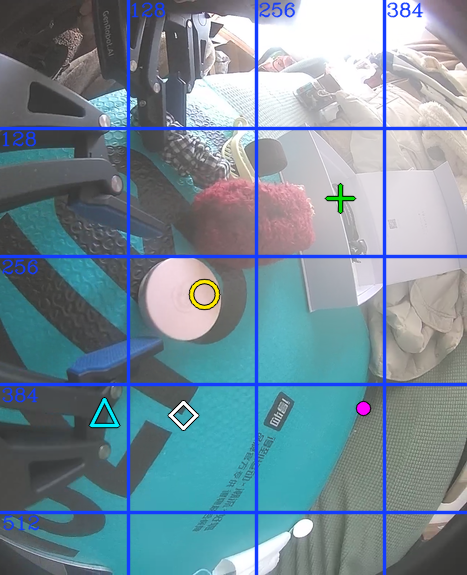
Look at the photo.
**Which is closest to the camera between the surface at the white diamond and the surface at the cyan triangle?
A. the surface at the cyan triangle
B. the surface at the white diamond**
A

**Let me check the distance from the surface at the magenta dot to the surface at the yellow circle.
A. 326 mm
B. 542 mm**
B

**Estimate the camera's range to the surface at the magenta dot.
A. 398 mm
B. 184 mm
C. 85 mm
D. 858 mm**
A

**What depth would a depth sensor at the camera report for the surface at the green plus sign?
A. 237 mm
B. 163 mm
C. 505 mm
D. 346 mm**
D

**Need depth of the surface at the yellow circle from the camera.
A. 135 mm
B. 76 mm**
A

